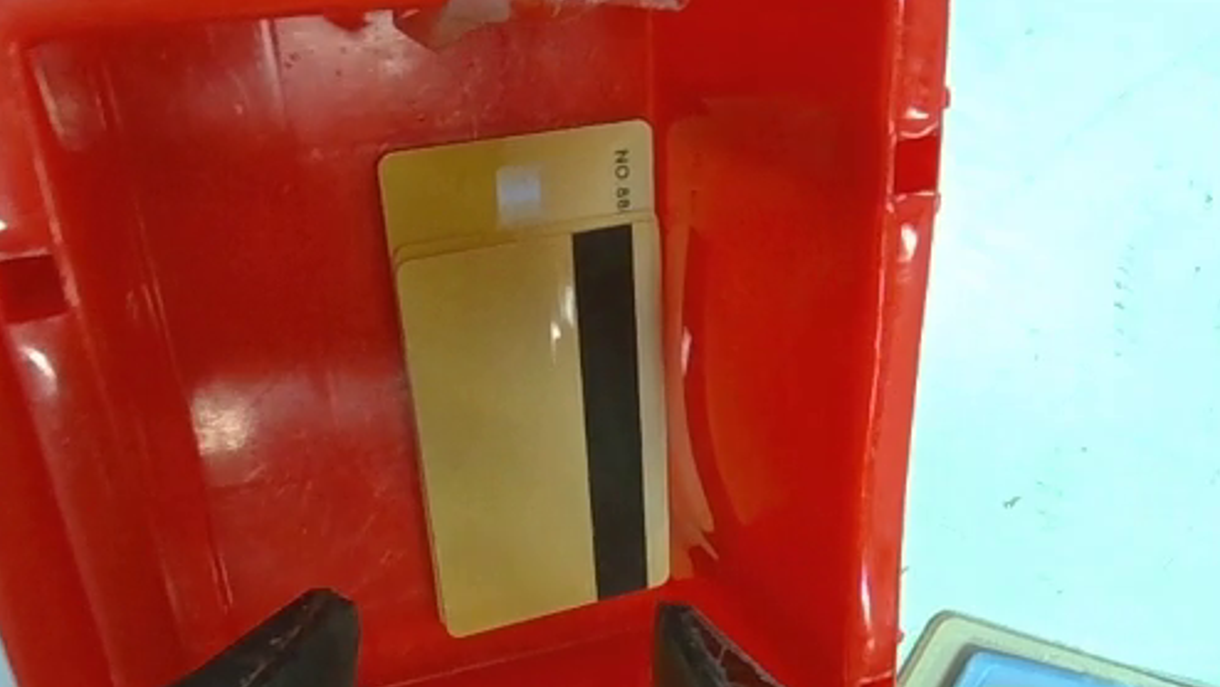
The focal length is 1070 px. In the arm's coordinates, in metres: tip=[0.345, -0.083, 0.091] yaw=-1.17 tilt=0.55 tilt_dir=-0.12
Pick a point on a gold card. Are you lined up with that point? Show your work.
Gold card: at (529, 312)
Spot straight below the gripper: (402, 431)
Offset right in the image ≈ 0.026 m
Offset up in the image ≈ 0.024 m
Image right, in the arm's axes = (cos(yaw), sin(yaw)) = (cos(-1.17), sin(-1.17)) = (0.390, -0.921)
Image up, in the arm's axes = (-sin(yaw), cos(yaw)) = (0.921, 0.390)
Move = offset right * image right + offset up * image up = 0.026 * (0.390, -0.921) + 0.024 * (0.921, 0.390) = (0.032, -0.015) m
New position = tip + move = (0.345, -0.083) + (0.032, -0.015) = (0.377, -0.098) m
Length of the move = sqrt(0.032^2 + (-0.015)^2) = 0.035 m
Lined up (within 0.02 m)? 0.035 >= 0.02, so no
